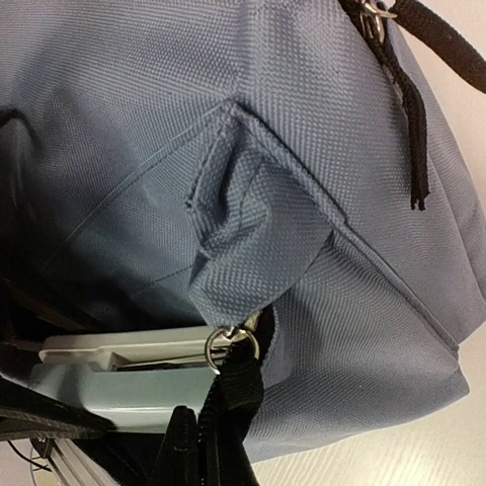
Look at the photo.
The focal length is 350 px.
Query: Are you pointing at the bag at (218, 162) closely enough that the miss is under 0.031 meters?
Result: No
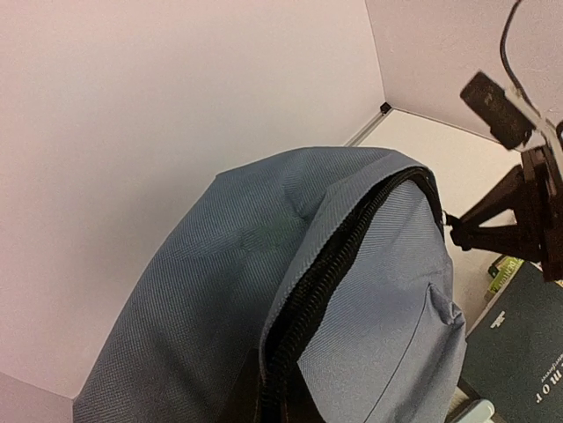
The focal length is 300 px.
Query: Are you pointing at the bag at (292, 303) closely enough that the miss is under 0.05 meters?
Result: Yes
